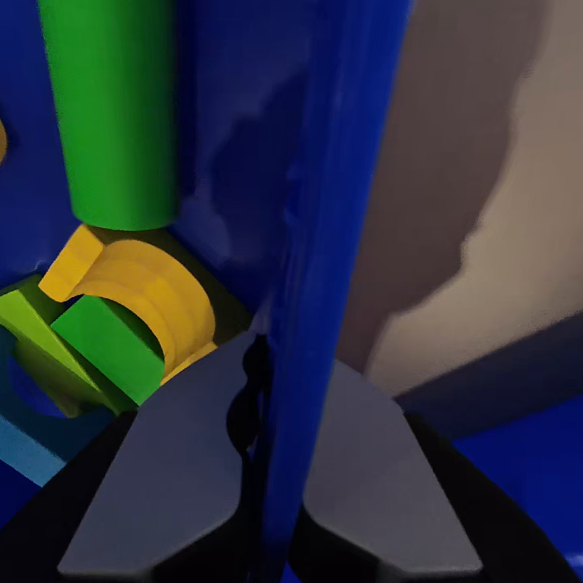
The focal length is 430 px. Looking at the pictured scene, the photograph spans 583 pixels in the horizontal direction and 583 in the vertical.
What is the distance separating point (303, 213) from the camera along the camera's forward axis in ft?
0.214

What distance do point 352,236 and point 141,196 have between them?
8.1 cm

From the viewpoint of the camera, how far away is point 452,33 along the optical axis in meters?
0.188

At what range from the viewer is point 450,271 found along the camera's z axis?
0.719ft

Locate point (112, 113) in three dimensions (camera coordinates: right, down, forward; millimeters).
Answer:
(-42, -40, 108)

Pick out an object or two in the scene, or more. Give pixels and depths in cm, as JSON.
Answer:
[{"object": "green cylinder", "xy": [111, 72], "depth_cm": 10.4}, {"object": "lime green block", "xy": [28, 323], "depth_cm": 15.8}, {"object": "dark green block", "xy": [111, 345], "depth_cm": 15.6}, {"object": "blue bin", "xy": [323, 161], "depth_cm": 5.3}, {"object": "yellow arch block", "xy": [150, 289], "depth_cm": 14.1}]

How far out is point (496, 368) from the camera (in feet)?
0.753

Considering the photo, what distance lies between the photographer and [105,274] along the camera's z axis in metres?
0.136

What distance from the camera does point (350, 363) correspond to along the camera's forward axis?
25.6 cm

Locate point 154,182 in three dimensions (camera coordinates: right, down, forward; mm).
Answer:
(-36, -27, 119)

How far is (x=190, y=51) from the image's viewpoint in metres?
0.130

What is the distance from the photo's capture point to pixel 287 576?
0.210m
